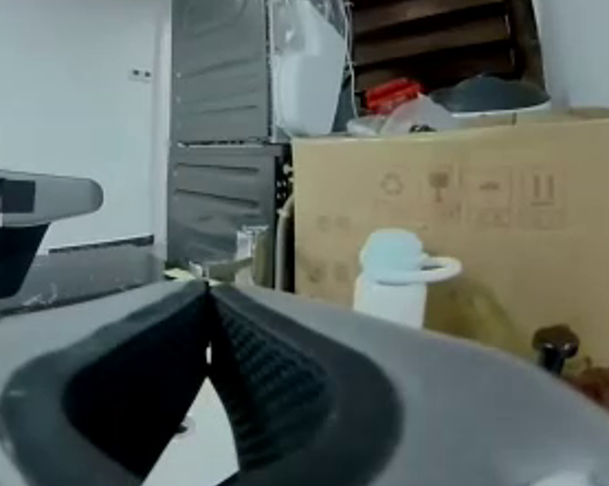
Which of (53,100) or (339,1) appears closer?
(339,1)

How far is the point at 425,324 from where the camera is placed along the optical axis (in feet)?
1.65

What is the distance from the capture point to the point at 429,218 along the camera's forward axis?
1.476 ft

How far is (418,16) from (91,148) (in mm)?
2490

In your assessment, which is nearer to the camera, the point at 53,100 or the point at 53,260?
the point at 53,260

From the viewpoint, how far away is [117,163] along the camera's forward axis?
2.33 m

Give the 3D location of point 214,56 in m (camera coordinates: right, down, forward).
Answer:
(-0.267, -0.581, 0.907)

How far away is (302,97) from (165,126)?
2.18 m

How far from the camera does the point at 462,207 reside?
16.68 inches

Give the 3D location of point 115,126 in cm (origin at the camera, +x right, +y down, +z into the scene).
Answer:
(-147.2, -84.9, 221.3)

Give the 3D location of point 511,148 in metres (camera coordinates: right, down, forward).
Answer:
(0.244, -0.090, 0.372)

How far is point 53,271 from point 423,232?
0.73 metres

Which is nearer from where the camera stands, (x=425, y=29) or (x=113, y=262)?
(x=113, y=262)

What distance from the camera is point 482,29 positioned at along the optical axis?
1.75 metres

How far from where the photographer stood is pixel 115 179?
2.35m

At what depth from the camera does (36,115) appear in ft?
5.54

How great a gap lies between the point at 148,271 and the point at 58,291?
23.2cm

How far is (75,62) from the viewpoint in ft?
5.88

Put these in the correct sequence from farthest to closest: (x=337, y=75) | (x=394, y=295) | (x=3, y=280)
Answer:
1. (x=337, y=75)
2. (x=394, y=295)
3. (x=3, y=280)

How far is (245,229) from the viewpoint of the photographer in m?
0.56

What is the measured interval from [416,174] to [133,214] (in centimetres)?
264.3

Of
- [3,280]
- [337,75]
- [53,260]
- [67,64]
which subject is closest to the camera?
[3,280]

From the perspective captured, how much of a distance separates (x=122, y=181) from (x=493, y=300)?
8.668 ft
